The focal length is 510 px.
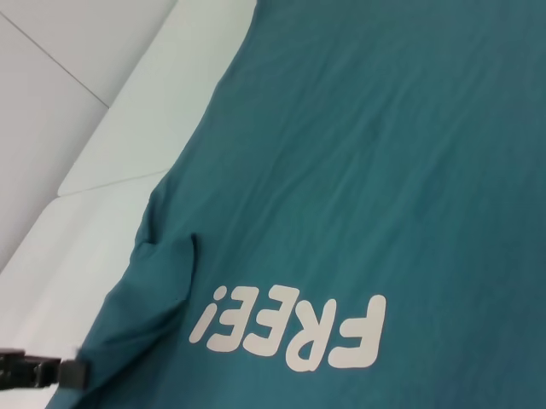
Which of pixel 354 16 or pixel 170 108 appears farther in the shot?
pixel 170 108

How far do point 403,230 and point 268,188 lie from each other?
0.165 metres

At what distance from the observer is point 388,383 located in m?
0.288

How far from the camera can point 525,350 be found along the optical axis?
0.252 m

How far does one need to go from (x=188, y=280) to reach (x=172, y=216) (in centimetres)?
11.3

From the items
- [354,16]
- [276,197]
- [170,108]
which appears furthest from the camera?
[170,108]

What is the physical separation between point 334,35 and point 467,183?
0.300 m

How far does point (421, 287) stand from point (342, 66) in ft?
0.938

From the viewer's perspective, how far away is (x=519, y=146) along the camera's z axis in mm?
326

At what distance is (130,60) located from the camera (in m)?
1.044

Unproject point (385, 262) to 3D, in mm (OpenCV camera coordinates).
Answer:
(70, 36, 339)

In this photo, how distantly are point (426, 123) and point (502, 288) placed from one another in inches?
6.17

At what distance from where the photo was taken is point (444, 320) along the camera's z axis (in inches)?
11.37

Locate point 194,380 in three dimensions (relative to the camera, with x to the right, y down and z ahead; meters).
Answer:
(-0.063, 0.130, 0.388)

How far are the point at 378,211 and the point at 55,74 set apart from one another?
776 mm

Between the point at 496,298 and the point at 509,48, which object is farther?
the point at 509,48

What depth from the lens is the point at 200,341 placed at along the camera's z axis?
1.344 ft

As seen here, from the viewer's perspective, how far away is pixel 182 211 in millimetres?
551

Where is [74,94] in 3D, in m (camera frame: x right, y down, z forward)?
(-0.375, -0.207, 0.960)

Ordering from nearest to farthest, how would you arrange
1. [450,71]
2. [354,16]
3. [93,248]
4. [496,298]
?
[496,298]
[450,71]
[354,16]
[93,248]

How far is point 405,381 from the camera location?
0.282 meters

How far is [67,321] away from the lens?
572mm

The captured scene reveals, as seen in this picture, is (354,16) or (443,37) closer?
(443,37)
